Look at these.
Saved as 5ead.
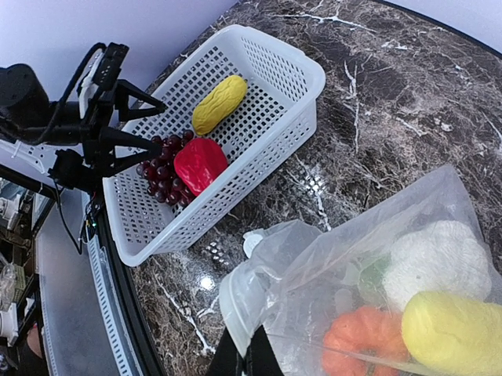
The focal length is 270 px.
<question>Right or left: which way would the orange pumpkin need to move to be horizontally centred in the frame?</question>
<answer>Left</answer>
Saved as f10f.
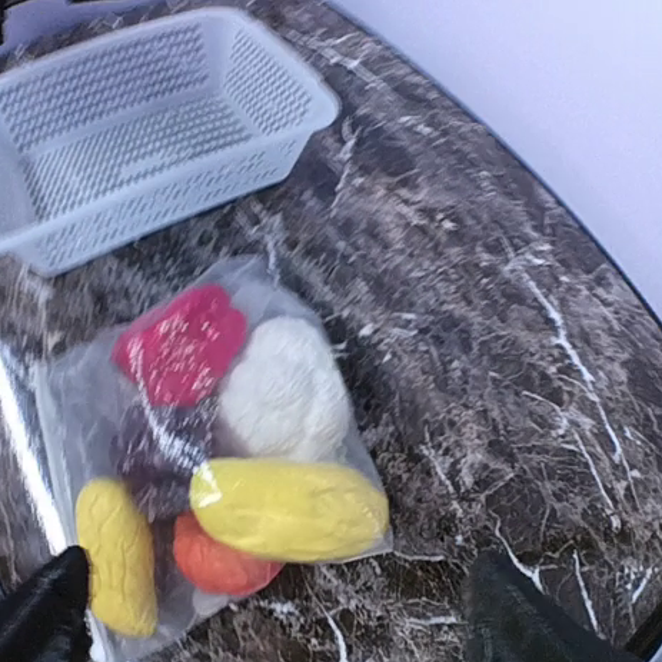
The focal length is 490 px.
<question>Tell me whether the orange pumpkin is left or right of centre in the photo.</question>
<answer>Left</answer>
